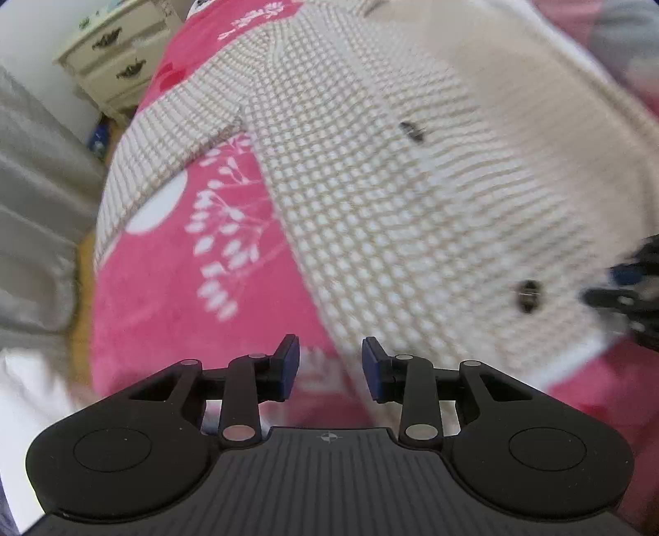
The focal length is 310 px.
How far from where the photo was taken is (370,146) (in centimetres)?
26.3

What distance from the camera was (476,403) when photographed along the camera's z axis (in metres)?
0.07

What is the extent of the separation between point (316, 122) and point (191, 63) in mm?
278

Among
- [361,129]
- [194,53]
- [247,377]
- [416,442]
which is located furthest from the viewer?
[194,53]

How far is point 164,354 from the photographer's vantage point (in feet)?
0.76

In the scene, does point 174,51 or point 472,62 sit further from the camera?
point 174,51

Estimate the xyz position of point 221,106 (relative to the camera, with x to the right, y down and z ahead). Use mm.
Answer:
(-126, -188, 307)

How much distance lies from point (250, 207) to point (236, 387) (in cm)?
20.8

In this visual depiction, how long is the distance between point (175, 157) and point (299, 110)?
0.15 m

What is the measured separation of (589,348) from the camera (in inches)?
6.80

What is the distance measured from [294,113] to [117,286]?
0.842ft

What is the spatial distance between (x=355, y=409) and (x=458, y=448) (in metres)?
0.15

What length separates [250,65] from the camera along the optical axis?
1.049 ft

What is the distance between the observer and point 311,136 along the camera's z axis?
27.6cm

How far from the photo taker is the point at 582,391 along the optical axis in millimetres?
167

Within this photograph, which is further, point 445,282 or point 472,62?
point 472,62

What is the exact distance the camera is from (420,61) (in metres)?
0.29

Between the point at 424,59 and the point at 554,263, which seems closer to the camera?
the point at 554,263

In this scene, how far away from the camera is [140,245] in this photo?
270 mm

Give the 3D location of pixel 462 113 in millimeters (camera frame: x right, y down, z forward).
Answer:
(133, -156, 261)

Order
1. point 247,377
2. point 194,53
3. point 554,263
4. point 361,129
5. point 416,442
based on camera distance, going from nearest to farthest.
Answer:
point 416,442
point 247,377
point 554,263
point 361,129
point 194,53

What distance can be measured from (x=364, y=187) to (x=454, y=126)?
11.5 cm

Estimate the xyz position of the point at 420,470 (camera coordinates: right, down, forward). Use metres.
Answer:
(0.018, 0.040, 0.049)
